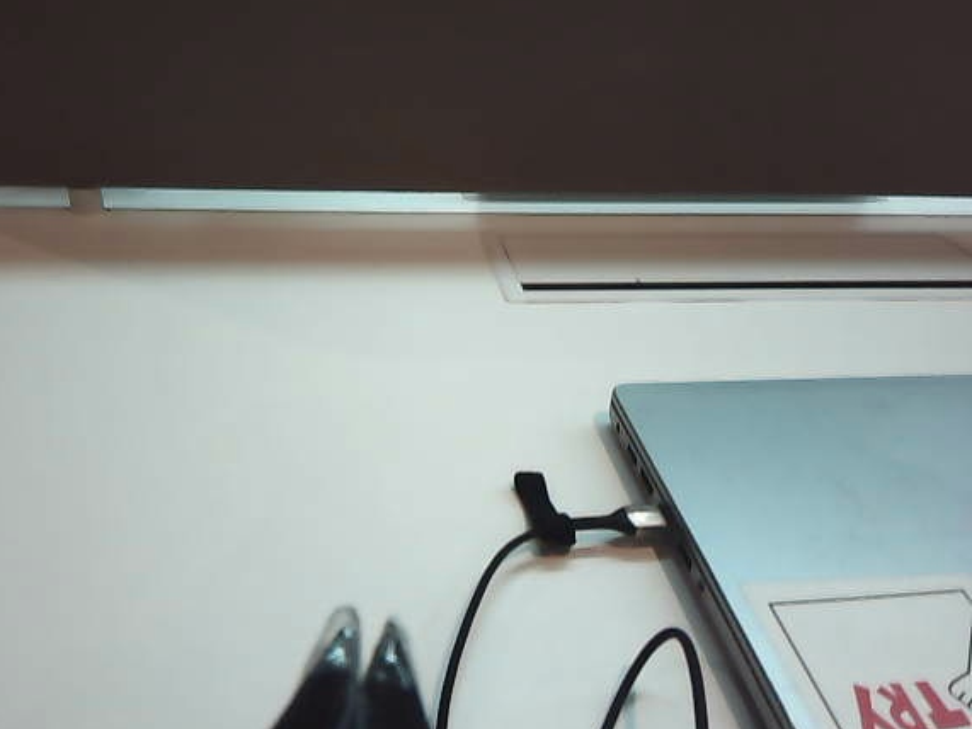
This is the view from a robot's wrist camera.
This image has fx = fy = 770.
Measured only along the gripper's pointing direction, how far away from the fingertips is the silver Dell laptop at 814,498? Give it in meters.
roughly 0.191m

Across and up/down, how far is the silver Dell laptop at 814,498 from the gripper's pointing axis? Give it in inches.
right by 6.5in; down by 5.4in

